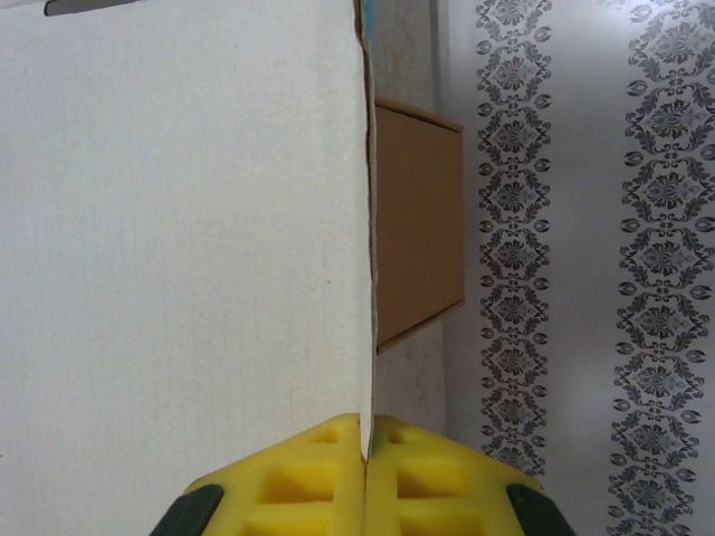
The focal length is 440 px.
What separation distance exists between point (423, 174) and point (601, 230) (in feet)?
0.702

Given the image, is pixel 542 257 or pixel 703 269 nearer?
pixel 703 269

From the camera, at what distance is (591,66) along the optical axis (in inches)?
15.49

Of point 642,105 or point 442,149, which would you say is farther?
point 642,105

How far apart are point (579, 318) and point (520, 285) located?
0.065m

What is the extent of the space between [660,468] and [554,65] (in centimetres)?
40.1

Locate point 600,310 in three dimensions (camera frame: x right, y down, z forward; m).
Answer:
(0.237, 0.037, 0.427)

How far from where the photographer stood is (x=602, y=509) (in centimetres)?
45.9

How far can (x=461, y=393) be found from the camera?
0.517 m

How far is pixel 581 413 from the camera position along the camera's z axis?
454 mm

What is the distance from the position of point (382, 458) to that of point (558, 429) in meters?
0.471

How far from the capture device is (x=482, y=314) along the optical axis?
1.604 ft

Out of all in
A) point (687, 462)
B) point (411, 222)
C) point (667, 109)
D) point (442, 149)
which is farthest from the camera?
point (687, 462)

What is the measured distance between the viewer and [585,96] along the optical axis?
1.313ft

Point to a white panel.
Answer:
(179, 223)

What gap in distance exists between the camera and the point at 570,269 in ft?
1.425

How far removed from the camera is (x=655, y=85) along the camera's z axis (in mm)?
372

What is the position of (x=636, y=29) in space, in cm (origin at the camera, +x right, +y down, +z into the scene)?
(23.8, -20.8, 37.2)
